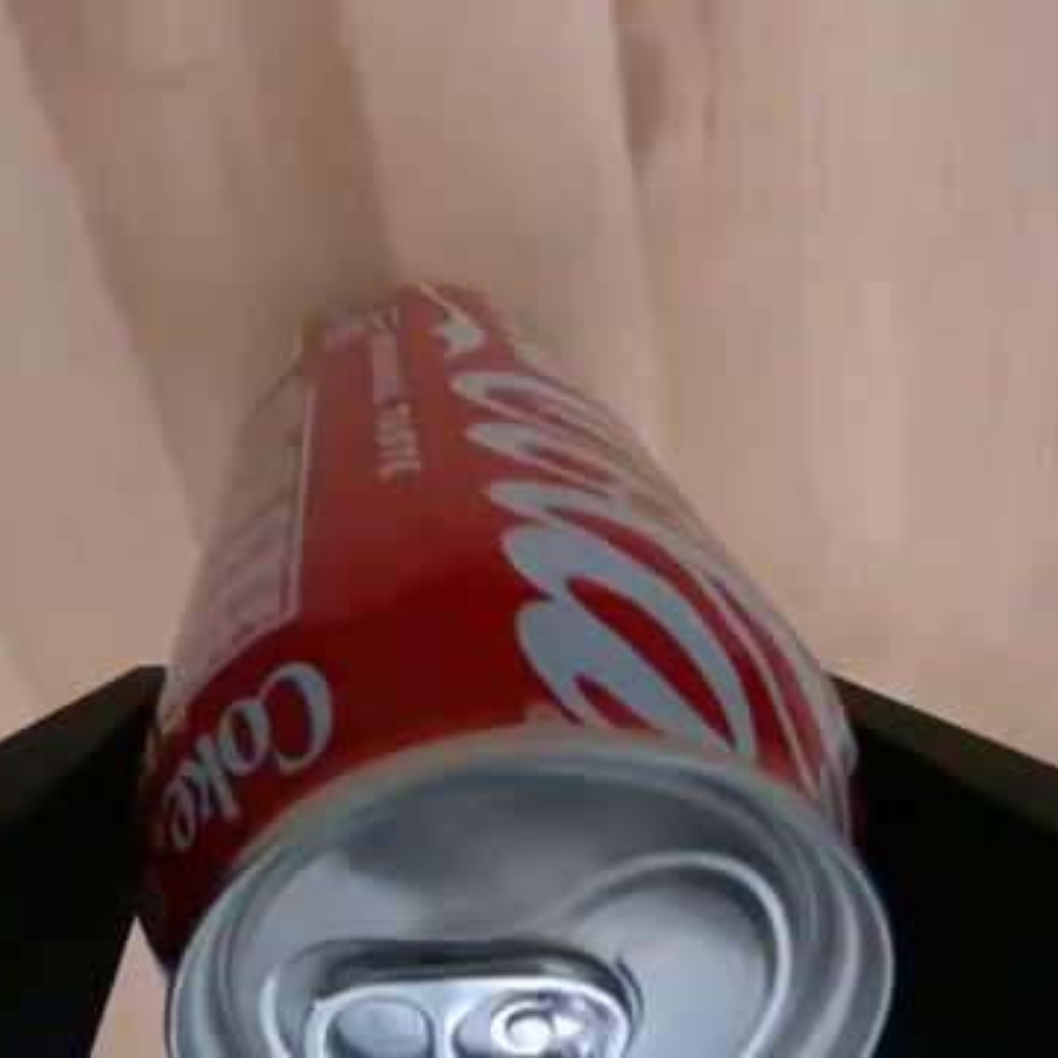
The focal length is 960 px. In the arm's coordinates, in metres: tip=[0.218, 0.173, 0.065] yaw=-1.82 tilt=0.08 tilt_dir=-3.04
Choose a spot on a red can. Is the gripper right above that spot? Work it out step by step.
Red can: pixel (504, 794)
Going straight down, the gripper lands at: (485, 697)
Offset right in the picture ≈ -0.004 m
Offset up in the picture ≈ 0.019 m, after correcting for the viewing angle (in raw pixels, the point is below the landing spot)
Picture right, in the arm's axes = (cos(yaw), sin(yaw)) = (cos(-1.82), sin(-1.82)) = (-0.247, -0.969)
Picture up, in the arm's axes = (-sin(yaw), cos(yaw)) = (0.969, -0.247)
Move = offset right × picture right + offset up × picture up = -0.004 × (-0.247, -0.969) + 0.019 × (0.969, -0.247) = (0.019, -0.001) m
New position = tip + move = (0.218, 0.173) + (0.019, -0.001) = (0.237, 0.172) m
Length of the move = √(0.019² + (-0.001)²) = 0.019 m
Lined up (within 0.02 m)? 0.019 < 0.02, so yes
